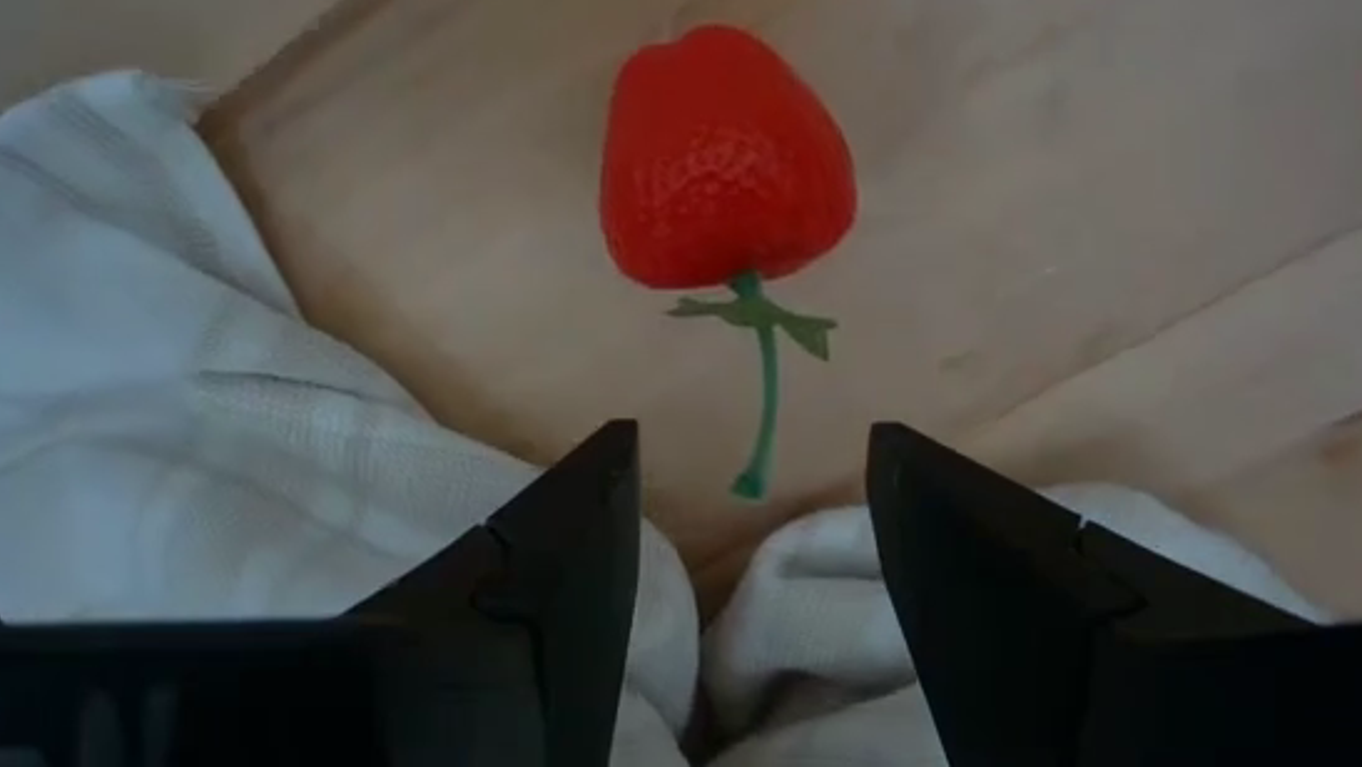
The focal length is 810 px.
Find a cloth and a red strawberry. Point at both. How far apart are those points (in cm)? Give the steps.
Cloth: at (160, 459), depth ≈ 14.0 cm
Red strawberry: at (730, 168), depth ≈ 11.2 cm
Gap across the image ≈ 10.8 cm
Depth gap = 14.0 − 11.2 = 2.8 cm
Straight-line distance = √(gap across the image² + depth gap²) = √(10.8² + 2.8²) = 11.2 cm
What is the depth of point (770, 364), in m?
0.165
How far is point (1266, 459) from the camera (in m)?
0.186
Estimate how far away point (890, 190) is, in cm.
15.1
